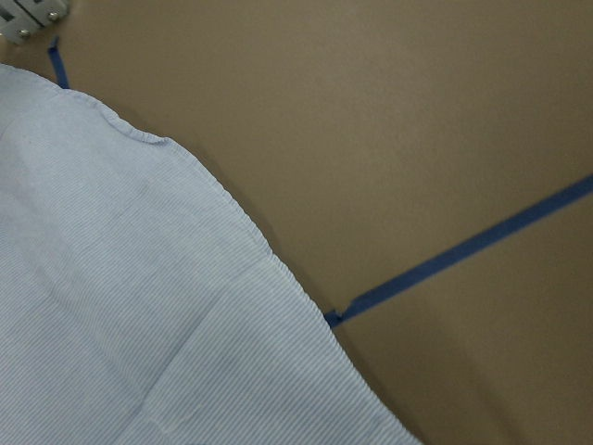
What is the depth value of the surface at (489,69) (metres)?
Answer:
about 0.268 m
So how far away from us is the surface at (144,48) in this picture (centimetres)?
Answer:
about 35.0 cm
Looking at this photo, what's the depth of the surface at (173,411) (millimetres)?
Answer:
about 247 mm
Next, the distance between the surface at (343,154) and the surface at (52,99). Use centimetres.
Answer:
about 25.0 cm
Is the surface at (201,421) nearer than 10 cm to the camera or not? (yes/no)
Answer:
no
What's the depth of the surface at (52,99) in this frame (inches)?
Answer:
about 13.9 in
